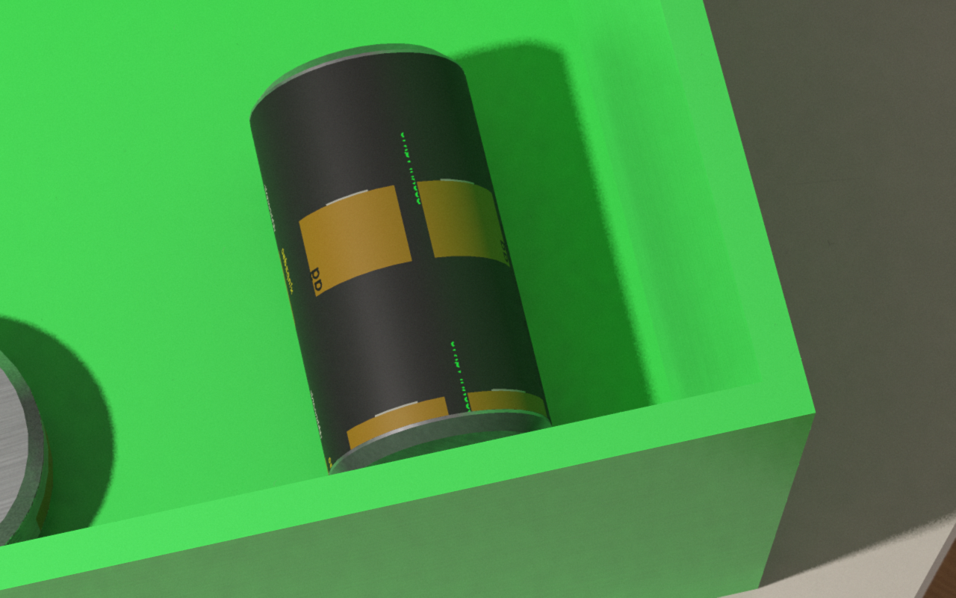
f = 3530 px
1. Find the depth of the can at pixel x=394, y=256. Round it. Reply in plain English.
Its depth is about 40 in.
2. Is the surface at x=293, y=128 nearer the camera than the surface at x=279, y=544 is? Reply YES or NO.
NO
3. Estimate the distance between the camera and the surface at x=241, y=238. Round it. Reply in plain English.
The camera is 42 in from the surface at x=241, y=238.
